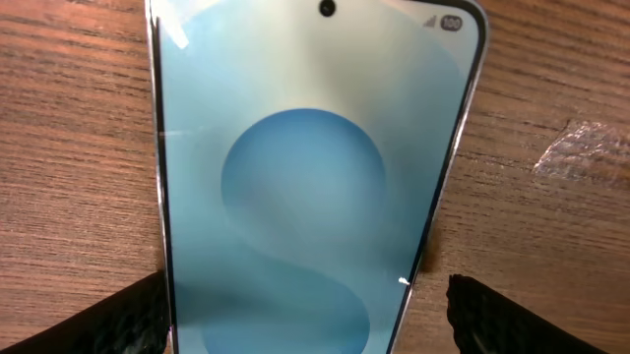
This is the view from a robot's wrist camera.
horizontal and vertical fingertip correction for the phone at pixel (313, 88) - 0.1 centimetres to the right / 5.8 centimetres up.
